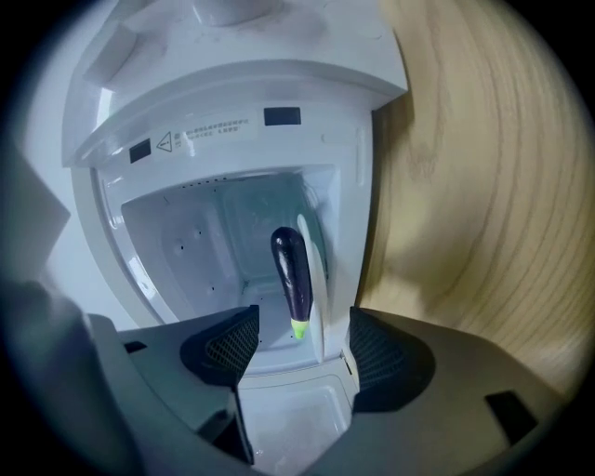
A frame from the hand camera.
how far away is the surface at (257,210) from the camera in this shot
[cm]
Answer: 32.3 centimeters
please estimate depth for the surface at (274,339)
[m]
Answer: 0.242 meters
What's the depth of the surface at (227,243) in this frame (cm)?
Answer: 31.7 centimeters
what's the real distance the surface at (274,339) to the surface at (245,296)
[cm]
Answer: 15.5 centimeters
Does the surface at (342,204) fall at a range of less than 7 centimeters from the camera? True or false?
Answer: false
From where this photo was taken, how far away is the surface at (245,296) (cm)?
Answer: 35.3 centimeters
